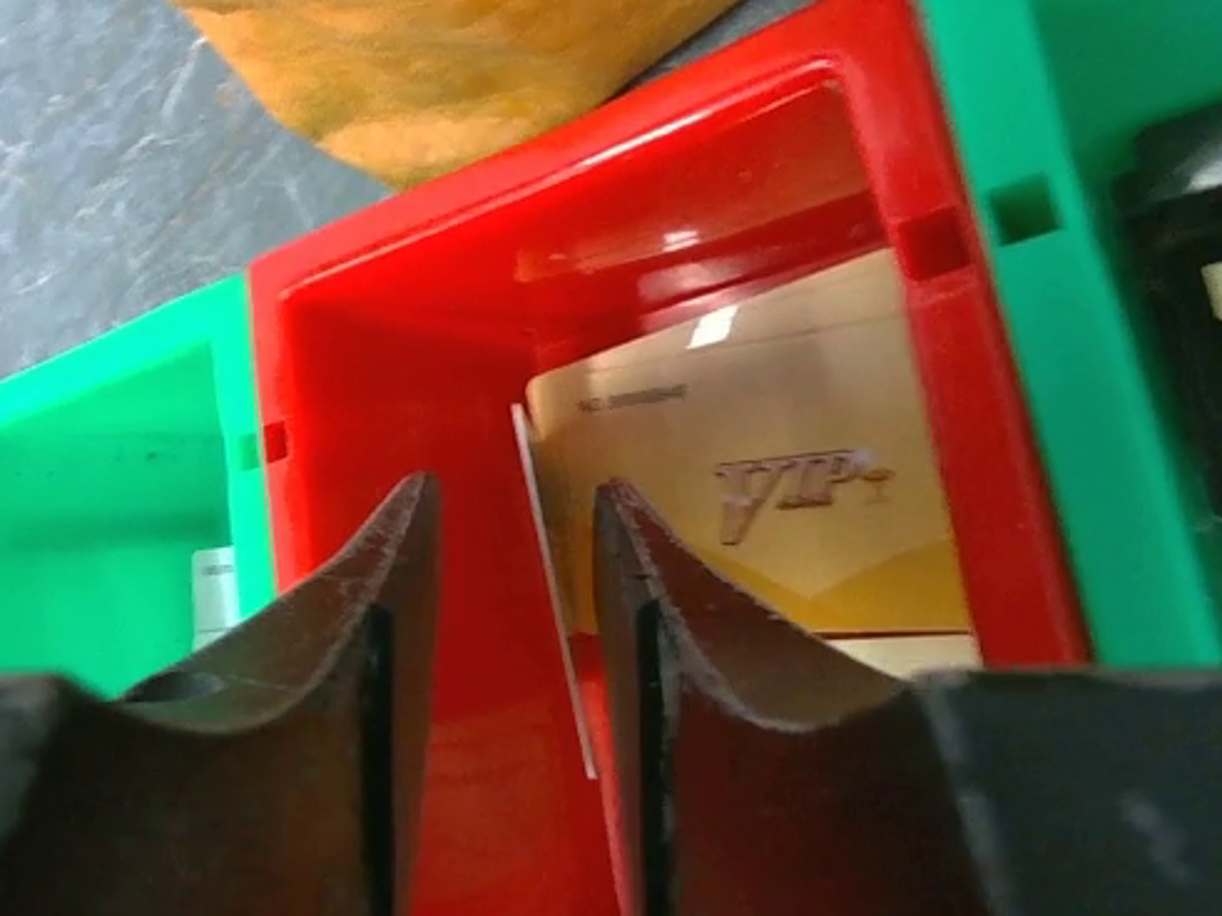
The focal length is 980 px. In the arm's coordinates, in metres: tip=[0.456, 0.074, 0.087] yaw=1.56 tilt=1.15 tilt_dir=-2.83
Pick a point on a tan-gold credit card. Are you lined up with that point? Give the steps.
Tan-gold credit card: at (767, 419)
Spot straight below the gripper: (672, 511)
Gap right in the picture: about 0.021 m
Gap up in the picture: about 0.016 m
Picture right, in the arm's axes = (cos(yaw), sin(yaw)) = (cos(1.56), sin(1.56)) = (0.011, 1.000)
Picture up, in the arm's axes = (-sin(yaw), cos(yaw)) = (-1.000, 0.011)
Move = gap right * picture right + gap up * picture up = 0.021 * (0.011, 1.000) + 0.016 * (-1.000, 0.011) = (-0.016, 0.021) m
Target = tip + move = (0.456, 0.074) + (-0.016, 0.021) = (0.440, 0.095) m
Length of the move = sqrt((-0.016)^2 + 0.021^2) = 0.026 m
Lined up (within 0.02 m)? 0.026 >= 0.02, so no
